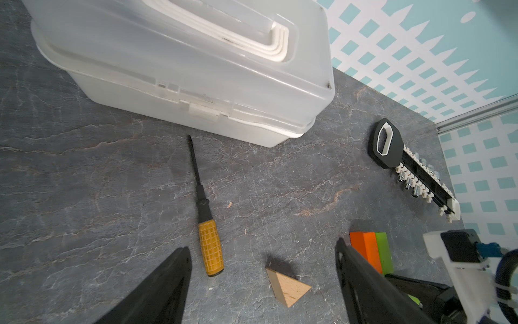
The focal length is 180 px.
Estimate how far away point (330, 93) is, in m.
0.185
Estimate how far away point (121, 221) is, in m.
0.190
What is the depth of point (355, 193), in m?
0.362
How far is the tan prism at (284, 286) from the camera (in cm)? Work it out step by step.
Physical size ≈ 3.1 cm
Edge pixels: (278, 300), (289, 276)
Apparent size = √((289 - 278)² + (300 - 276)²) = 26 px
Distance from the camera = focal length × physical size / apparent size = 180 × 3.1 / 26 = 21.5 cm
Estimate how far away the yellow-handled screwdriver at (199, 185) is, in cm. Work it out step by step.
Physical size ≈ 16.1 cm
Edge pixels: (190, 136), (216, 274)
Apparent size = √((216 - 190)² + (274 - 136)²) = 140 px
Distance from the camera = focal length × physical size / apparent size = 180 × 16.1 / 140 = 20.7 cm
